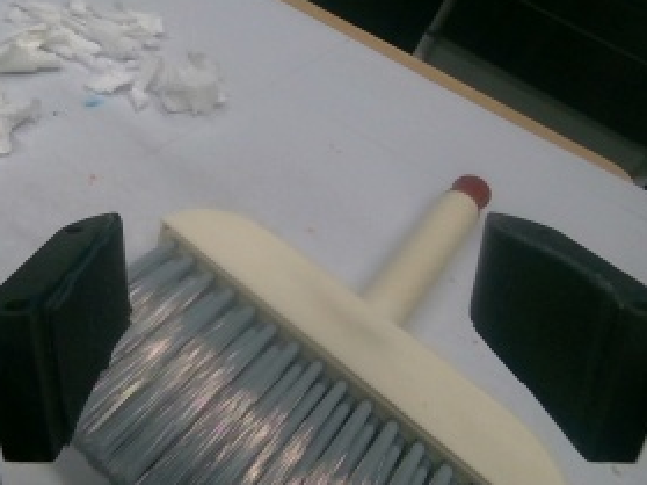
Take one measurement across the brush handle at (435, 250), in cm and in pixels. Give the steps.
Real size ~ 2.1 cm
Endpoints: (414, 233), (448, 261)
Size in pixels = sqrt((448 - 414)**2 + (261 - 233)**2) = 44 px
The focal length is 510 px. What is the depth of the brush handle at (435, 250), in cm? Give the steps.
Distance from the camera = focal length * real size / size in pixels = 510 * 2.1 / 44 = 24.3 cm
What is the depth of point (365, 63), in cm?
41.2
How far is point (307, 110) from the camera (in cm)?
32.6
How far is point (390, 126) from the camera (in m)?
0.345
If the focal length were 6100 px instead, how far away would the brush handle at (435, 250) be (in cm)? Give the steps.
Distance from the camera = focal length * real size / size in pixels = 6100 * 2.1 / 44 = 291.1 cm
